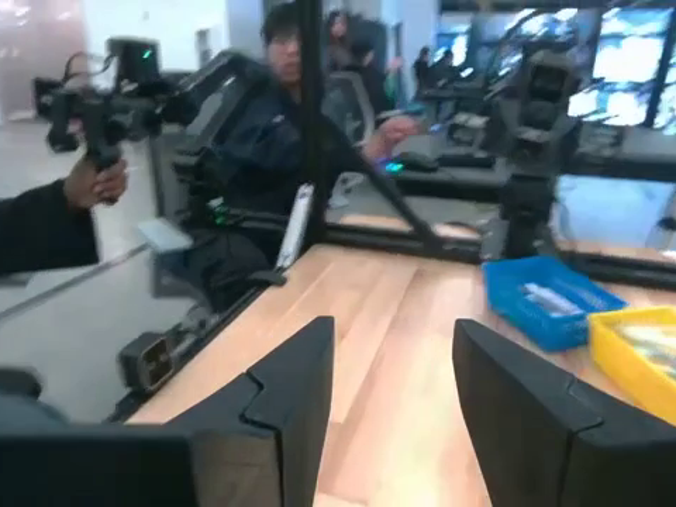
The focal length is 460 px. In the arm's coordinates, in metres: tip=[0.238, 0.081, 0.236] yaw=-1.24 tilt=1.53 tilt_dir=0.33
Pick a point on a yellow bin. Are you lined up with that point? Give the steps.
Yellow bin: at (655, 392)
Spot straight below the gripper: below the image
Offset right in the image: about 0.273 m
Offset up in the image: about 0.253 m
Image right, in the arm's axes = (cos(yaw), sin(yaw)) = (cos(-1.24), sin(-1.24)) = (0.325, -0.946)
Image up, in the arm's axes = (-sin(yaw), cos(yaw)) = (0.946, 0.325)
Move = offset right * image right + offset up * image up = 0.273 * (0.325, -0.946) + 0.253 * (0.946, 0.325) = (0.328, -0.176) m
New position = tip + move = (0.238, 0.081) + (0.328, -0.176) = (0.566, -0.095) m
Length of the move = sqrt(0.328^2 + (-0.176)^2) = 0.372 m
Lined up (within 0.02 m)? 0.372 >= 0.02, so no
